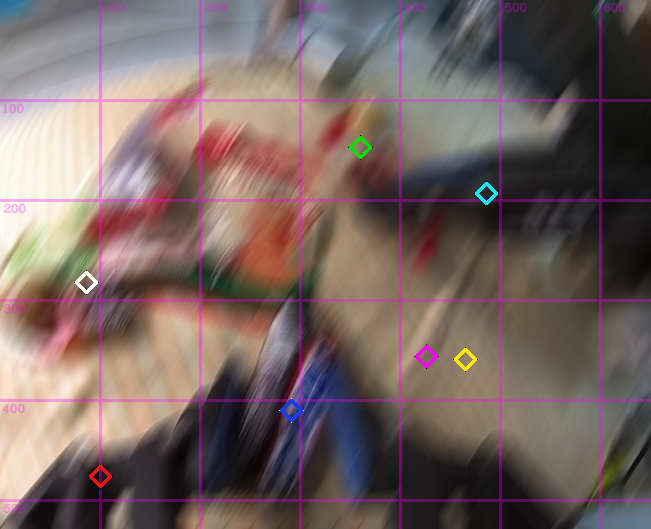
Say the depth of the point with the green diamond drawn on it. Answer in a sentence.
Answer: The point with the green diamond drawn on it has a depth from the camera of 0.159 metres.
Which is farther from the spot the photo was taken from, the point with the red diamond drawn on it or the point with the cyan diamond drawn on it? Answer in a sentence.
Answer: Ranking the point with the red diamond drawn on it and the point with the cyan diamond drawn on it by depth, the farther comes out as the point with the cyan diamond drawn on it.
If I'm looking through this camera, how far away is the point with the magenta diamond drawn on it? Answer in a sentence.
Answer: Along the camera's viewing axis, the point with the magenta diamond drawn on it is 0.154 metres out.
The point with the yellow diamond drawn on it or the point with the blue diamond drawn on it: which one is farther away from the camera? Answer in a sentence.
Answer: Between the point with the blue diamond drawn on it and the point with the yellow diamond drawn on it, the one that lies farther from the camera is the point with the yellow diamond drawn on it.
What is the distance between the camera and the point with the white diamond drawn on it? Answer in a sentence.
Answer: The distance from the camera to the point with the white diamond drawn on it is 0.104 metres.
